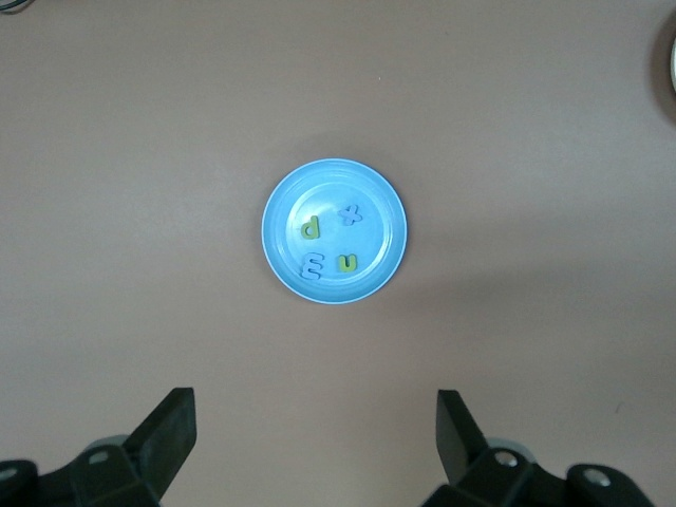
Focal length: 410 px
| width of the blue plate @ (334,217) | 20 cm |
